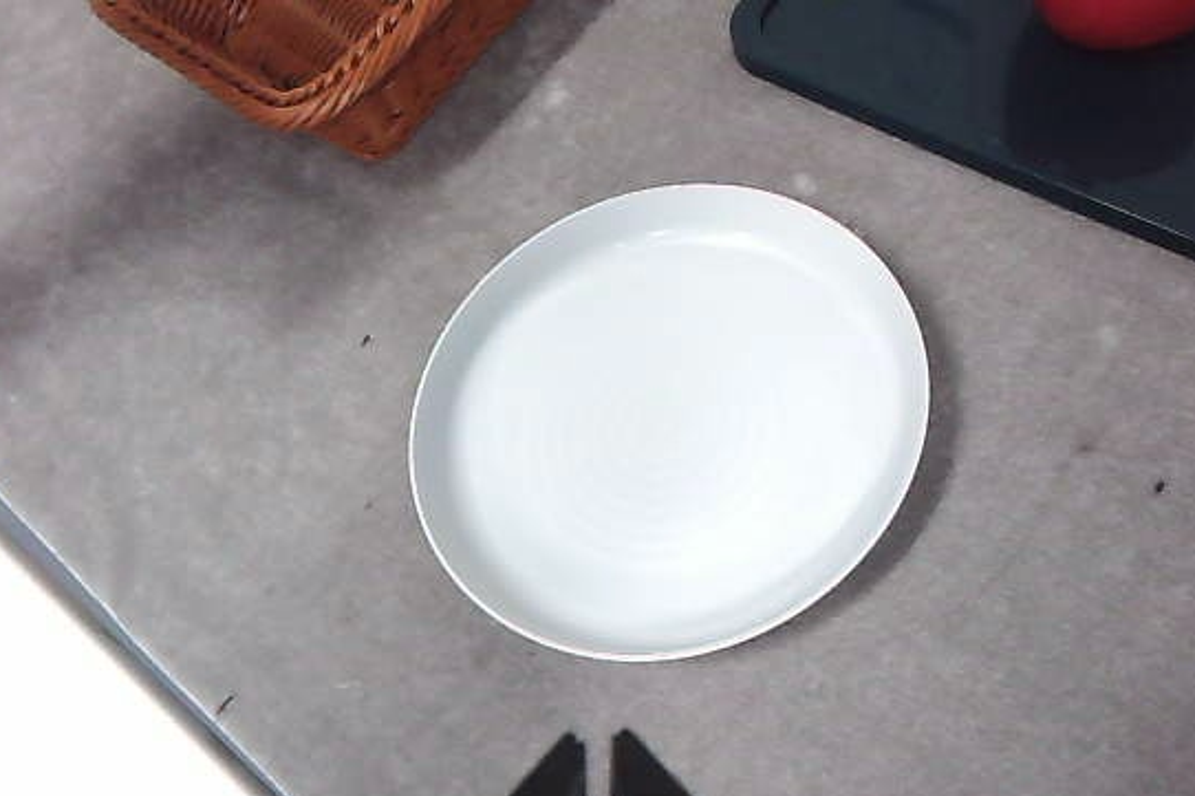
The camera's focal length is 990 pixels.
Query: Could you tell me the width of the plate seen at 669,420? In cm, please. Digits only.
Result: 18.6
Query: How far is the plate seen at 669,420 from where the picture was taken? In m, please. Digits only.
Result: 0.363
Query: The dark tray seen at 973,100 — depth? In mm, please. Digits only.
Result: 374
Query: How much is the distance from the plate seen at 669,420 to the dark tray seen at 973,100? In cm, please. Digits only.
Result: 16.7
